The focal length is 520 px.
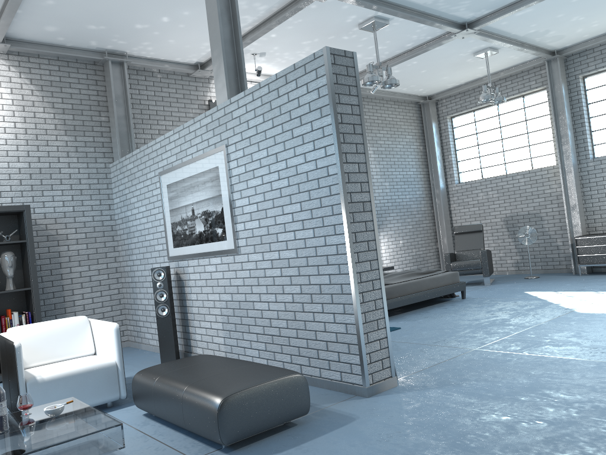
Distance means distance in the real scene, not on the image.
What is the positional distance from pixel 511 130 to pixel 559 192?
1.67m

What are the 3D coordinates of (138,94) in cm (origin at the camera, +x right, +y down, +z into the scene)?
(-237, -192, 759)

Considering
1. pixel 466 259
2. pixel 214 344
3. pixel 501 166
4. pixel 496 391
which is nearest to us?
pixel 496 391

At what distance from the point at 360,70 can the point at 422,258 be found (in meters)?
4.31

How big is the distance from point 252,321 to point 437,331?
2166mm

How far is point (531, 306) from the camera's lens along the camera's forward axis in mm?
6577

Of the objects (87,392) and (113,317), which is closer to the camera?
(87,392)

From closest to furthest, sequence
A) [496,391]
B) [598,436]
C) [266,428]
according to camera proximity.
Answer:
[598,436], [266,428], [496,391]

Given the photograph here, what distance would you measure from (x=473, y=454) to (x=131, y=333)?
548cm

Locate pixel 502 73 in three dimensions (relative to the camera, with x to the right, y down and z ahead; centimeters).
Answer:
(388, -299, 1022)

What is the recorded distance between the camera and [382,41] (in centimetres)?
793

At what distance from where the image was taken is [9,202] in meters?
6.41

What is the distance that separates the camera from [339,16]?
270 inches

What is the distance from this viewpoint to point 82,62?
281 inches

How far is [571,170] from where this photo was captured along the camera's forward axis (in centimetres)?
925

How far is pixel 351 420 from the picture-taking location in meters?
3.26

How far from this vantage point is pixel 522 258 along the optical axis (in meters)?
10.4

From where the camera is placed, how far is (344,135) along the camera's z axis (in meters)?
3.78

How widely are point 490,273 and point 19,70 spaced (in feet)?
26.2

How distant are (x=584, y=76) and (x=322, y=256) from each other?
7.90 m

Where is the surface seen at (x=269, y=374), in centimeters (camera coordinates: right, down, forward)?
(-21, 91, 325)

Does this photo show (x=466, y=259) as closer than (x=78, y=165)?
No

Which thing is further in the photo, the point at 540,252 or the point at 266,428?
the point at 540,252
